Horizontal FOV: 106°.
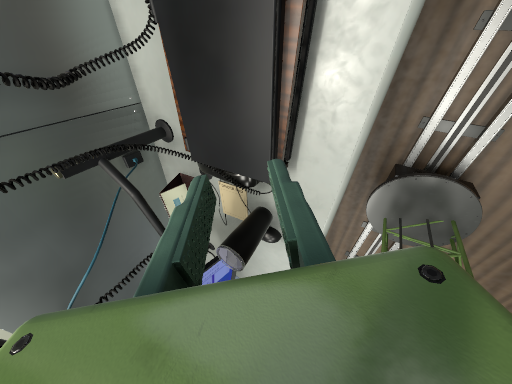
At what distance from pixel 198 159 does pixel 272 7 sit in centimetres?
32.8

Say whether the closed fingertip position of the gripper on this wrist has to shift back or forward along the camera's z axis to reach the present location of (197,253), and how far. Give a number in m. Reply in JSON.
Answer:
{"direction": "back", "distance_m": 0.056}

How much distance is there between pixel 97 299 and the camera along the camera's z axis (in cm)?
75.4

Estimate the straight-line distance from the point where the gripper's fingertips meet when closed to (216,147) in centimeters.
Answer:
30.5

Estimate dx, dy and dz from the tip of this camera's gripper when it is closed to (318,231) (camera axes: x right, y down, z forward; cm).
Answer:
(3.4, 2.9, -7.5)

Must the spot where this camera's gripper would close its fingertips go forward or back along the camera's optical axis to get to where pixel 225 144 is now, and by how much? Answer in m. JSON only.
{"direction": "forward", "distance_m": 0.264}

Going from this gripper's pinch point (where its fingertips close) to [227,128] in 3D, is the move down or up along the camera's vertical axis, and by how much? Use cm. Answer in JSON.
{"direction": "up", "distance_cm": 11.2}

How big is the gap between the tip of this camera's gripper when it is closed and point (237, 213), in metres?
0.569

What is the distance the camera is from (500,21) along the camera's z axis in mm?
744

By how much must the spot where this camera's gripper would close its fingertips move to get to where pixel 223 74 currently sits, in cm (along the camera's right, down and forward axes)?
(-4.3, -18.5, 18.1)

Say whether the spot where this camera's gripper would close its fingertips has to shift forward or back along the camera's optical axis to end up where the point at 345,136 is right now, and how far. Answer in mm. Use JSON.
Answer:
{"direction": "forward", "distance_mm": 240}

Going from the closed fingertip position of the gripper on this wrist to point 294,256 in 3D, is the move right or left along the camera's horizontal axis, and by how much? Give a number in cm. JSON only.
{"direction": "right", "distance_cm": 2.7}

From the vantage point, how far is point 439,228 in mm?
1053

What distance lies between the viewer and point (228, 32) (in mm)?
286

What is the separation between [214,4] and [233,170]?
0.274 m

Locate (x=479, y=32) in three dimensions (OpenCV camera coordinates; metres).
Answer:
(0.935, -0.667, 0.805)

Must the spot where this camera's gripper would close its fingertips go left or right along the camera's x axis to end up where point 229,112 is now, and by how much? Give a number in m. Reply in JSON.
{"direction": "left", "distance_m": 0.038}

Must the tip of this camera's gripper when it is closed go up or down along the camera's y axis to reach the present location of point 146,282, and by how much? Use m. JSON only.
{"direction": "down", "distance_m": 0.046}

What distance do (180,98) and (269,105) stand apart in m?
0.208

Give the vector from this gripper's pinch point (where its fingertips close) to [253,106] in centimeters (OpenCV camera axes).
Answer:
(0.7, -13.2, 18.5)
